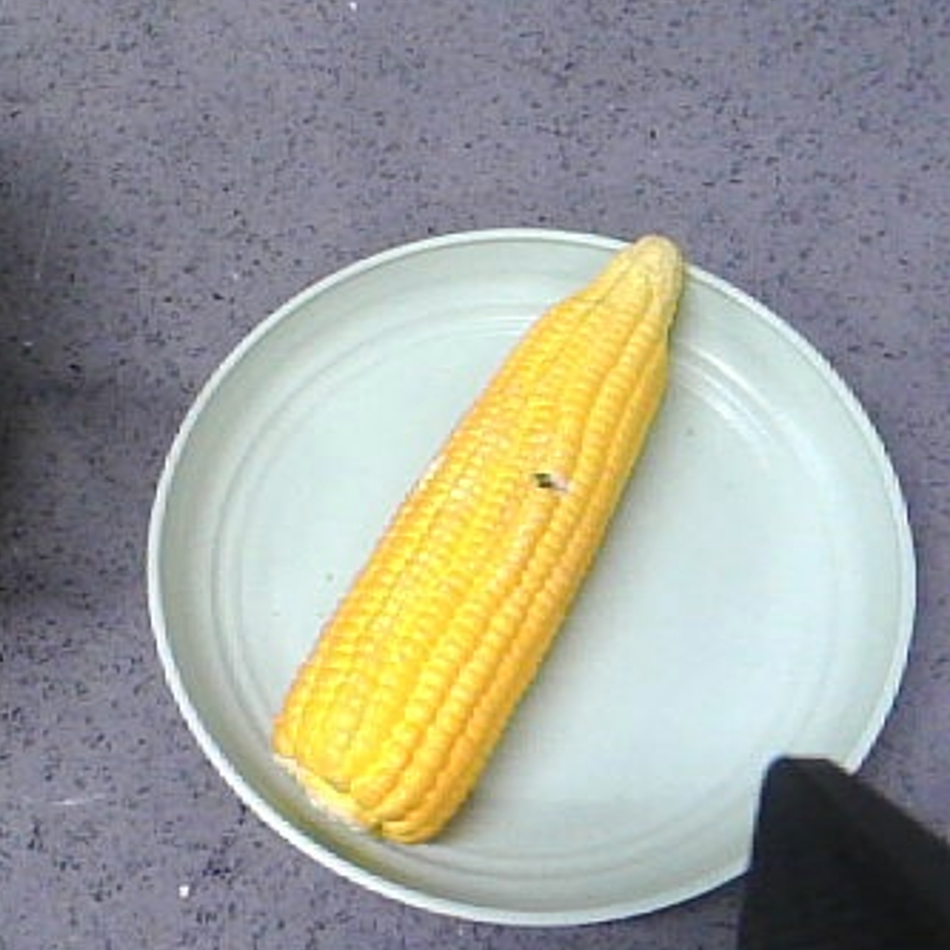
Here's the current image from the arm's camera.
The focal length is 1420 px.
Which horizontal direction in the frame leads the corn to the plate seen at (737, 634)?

right

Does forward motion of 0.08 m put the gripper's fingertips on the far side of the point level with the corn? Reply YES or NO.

NO

